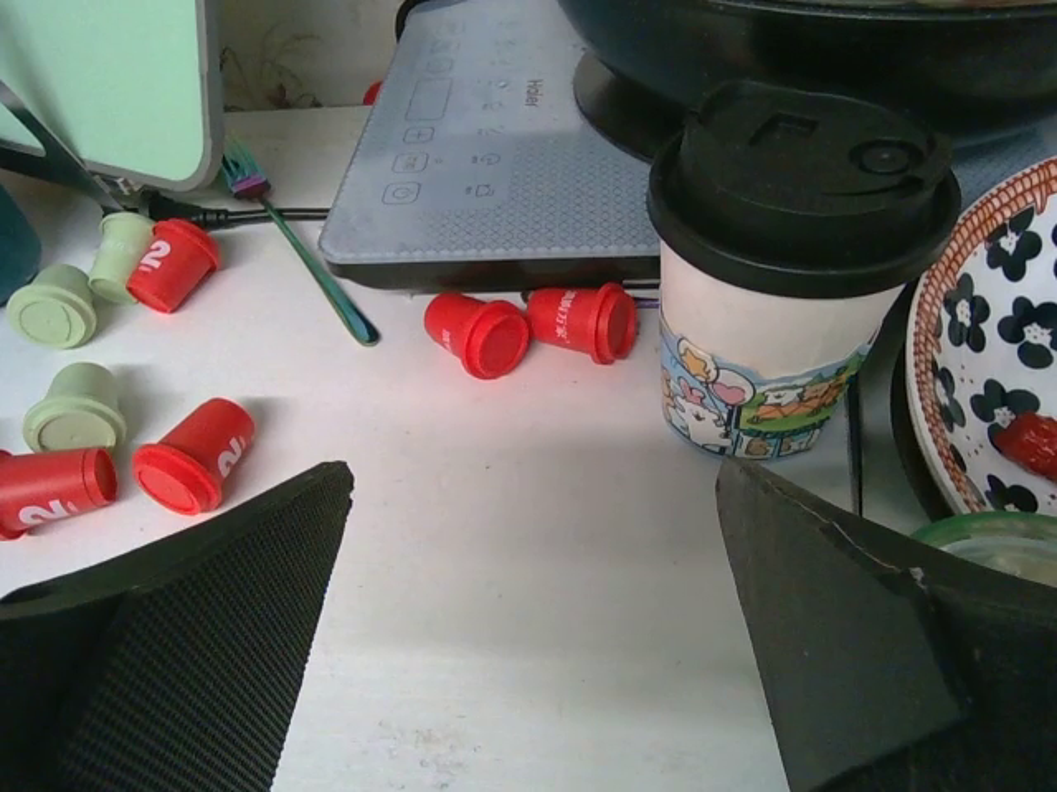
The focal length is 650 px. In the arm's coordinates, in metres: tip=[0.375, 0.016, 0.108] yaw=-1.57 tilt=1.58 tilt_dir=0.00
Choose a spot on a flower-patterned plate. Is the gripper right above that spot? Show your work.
Flower-patterned plate: at (981, 334)
Spot straight below the gripper: (543, 637)
Offset right in the image ≈ 0.161 m
Offset up in the image ≈ 0.084 m
Image right, in the arm's axes = (cos(yaw), sin(yaw)) = (cos(-1.57), sin(-1.57)) = (0.001, -1.000)
Image up, in the arm's axes = (-sin(yaw), cos(yaw)) = (1.000, 0.001)
Move = offset right * image right + offset up * image up = 0.161 * (0.001, -1.000) + 0.084 * (1.000, 0.001) = (0.084, -0.161) m
New position = tip + move = (0.375, 0.016) + (0.084, -0.161) = (0.459, -0.145) m
Distance to move = sqrt(0.084^2 + (-0.161)^2) = 0.182 m
Lined up (within 0.02 m)? 0.182 >= 0.02, so no
